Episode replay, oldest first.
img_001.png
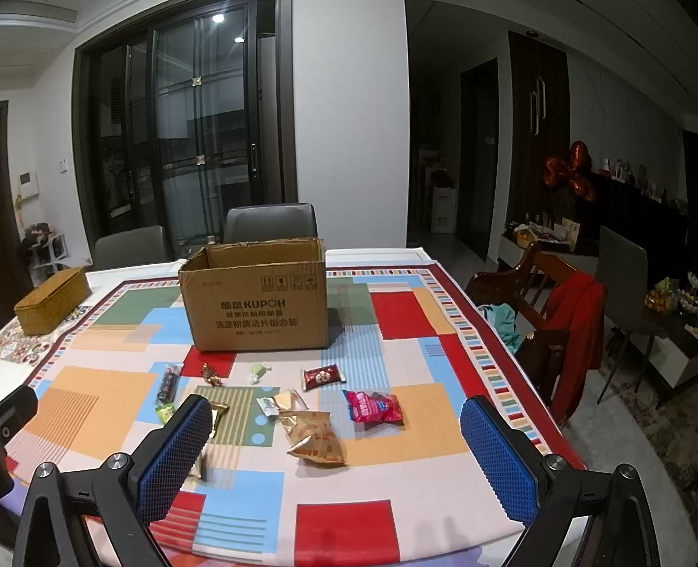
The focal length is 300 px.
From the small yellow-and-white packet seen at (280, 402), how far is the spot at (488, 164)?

122.2 in

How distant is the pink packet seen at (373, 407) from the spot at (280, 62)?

65.3 in

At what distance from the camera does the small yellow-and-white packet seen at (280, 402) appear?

14.9 in

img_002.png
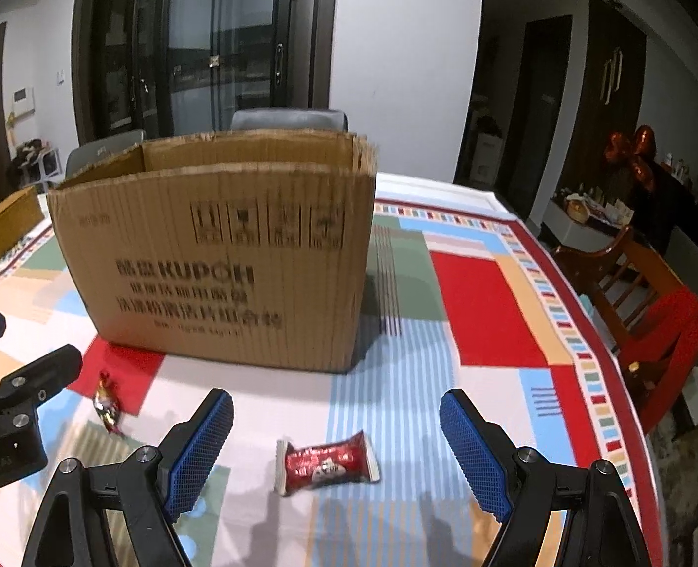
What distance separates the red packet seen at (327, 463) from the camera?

6.1 in

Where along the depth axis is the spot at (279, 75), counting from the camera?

44.8 in

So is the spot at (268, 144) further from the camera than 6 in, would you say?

Yes

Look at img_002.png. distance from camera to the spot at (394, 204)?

19.9 in

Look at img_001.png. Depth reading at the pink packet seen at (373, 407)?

13.7 in

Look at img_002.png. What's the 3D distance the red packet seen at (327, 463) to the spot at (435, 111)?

53.2 in

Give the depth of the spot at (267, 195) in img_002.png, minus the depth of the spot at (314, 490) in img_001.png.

-5.1 in

